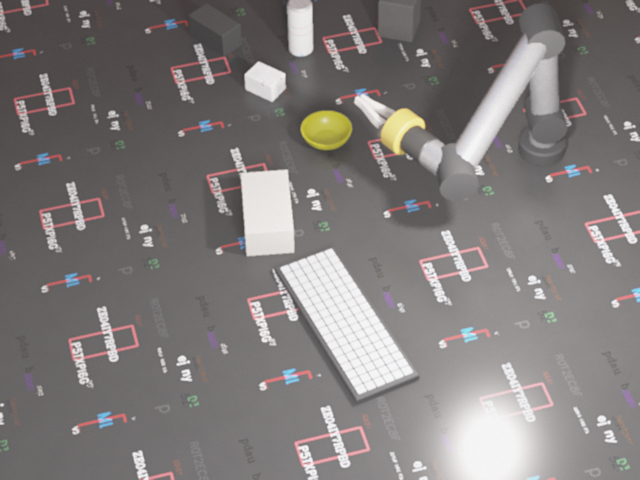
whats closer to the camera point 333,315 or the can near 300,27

It's point 333,315.

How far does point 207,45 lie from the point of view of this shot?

Estimated at 358 centimetres.

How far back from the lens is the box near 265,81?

Looks like 343 centimetres.

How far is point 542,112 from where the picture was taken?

I'd say 323 centimetres.

